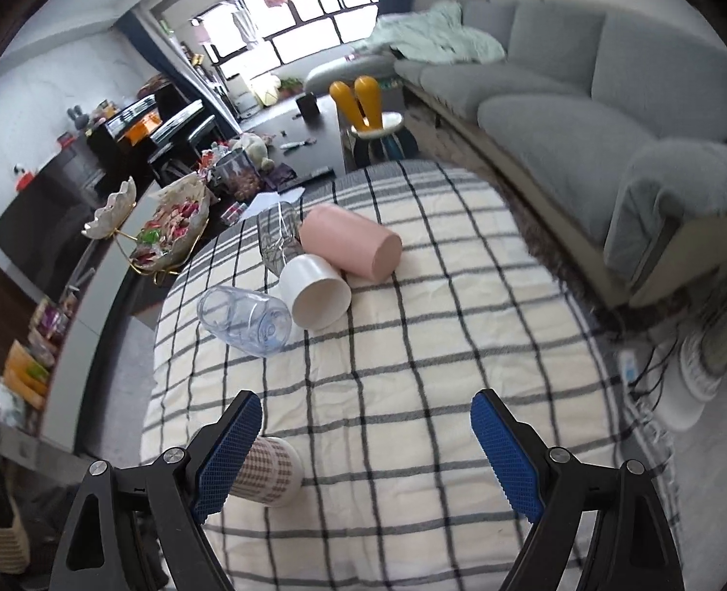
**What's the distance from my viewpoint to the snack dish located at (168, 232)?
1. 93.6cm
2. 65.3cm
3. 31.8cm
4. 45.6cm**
2. 65.3cm

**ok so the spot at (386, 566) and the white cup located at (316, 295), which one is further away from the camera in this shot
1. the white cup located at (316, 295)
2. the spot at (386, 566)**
1. the white cup located at (316, 295)

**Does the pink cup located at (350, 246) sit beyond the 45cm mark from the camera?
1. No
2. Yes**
1. No

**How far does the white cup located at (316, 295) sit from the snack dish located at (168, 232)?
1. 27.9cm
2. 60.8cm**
2. 60.8cm

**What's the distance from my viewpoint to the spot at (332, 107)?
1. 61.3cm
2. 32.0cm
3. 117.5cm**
3. 117.5cm

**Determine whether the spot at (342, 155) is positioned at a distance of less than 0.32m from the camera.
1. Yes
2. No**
2. No

